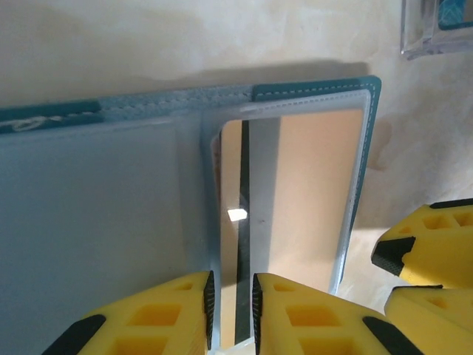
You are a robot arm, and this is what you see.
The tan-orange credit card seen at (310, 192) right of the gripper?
yes
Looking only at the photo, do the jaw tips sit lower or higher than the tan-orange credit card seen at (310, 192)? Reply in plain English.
The jaw tips are lower in the photo.
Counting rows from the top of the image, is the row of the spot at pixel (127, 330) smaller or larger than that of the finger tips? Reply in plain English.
The row number is larger for the spot at pixel (127, 330).
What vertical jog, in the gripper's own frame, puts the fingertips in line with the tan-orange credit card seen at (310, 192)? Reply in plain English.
In the tool frame, the up-or-down offset from the tool line to the tan-orange credit card seen at (310, 192) is 2.0 centimetres up.
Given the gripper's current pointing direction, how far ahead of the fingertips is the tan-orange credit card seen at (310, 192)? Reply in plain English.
The forward distance from the fingertips along the gripper's pointing direction to the tan-orange credit card seen at (310, 192) is 2.7 centimetres.
